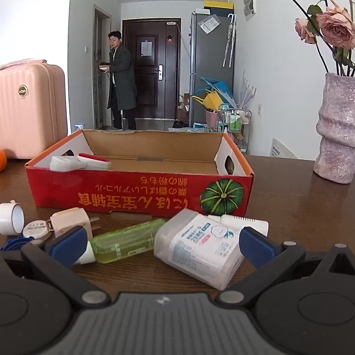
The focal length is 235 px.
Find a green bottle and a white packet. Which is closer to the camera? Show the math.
Green bottle: at (125, 243), depth ≈ 23.8 cm
White packet: at (201, 248), depth ≈ 20.9 cm
Compare the depths: 20.9 < 23.8
Closer: white packet
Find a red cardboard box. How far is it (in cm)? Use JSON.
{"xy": [138, 194], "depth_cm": 31.1}
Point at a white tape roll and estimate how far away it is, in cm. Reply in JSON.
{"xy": [9, 218], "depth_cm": 24.7}
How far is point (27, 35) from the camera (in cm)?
223.3
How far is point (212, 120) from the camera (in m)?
2.52
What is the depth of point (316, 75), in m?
0.84
